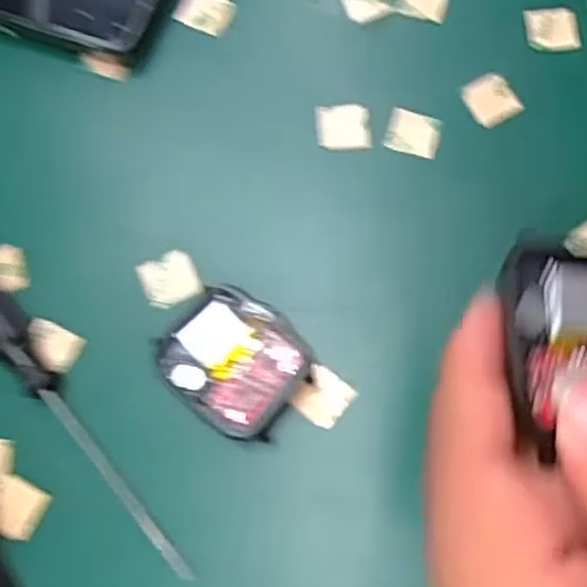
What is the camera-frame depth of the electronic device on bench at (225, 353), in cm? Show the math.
Edges: (158, 338), (268, 441)
Physical size across the line of sight ≈ 4.8 cm
Size in the image = √((268 - 158)² + (441 - 338)²) = 151 px
Focal length ≈ 800 px
Distance = focal length × physical size / size in the image = 800 × 4.8 / 151 = 25.4 cm
